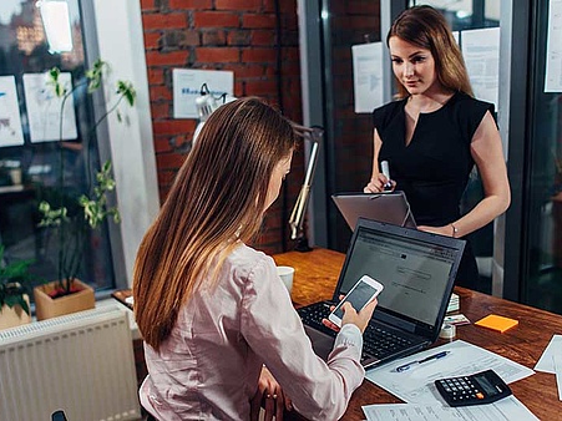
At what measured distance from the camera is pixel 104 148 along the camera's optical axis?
2804 millimetres

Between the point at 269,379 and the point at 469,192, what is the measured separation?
1.55 metres

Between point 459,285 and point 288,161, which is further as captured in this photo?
point 459,285

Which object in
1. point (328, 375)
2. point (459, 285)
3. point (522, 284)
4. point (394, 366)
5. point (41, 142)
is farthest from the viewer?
point (41, 142)

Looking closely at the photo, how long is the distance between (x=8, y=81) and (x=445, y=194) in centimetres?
183

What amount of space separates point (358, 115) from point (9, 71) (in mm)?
1544

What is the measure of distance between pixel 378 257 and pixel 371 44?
1.60 m

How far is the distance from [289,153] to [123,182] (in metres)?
1.83

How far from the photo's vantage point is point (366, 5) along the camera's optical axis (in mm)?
2766

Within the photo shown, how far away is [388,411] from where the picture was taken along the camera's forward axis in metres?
1.04

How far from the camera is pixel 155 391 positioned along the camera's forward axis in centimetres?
115

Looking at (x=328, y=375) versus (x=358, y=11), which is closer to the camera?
(x=328, y=375)

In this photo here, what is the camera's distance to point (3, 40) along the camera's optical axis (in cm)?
255

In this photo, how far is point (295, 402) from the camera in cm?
104

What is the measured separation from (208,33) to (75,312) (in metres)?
1.34

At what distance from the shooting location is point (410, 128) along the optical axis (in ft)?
6.51

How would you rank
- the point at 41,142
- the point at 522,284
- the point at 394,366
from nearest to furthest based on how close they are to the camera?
the point at 394,366 → the point at 522,284 → the point at 41,142

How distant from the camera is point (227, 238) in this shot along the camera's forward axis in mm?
1054

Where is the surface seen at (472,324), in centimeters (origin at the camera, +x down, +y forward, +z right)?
(27, 139, 45)

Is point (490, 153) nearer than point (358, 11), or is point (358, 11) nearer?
point (490, 153)

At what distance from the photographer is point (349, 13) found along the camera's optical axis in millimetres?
2880

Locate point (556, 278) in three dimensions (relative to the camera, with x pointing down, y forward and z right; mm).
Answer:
(256, 2232, 1036)

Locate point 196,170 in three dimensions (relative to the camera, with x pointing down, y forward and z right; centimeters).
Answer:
(-7, 109, -15)
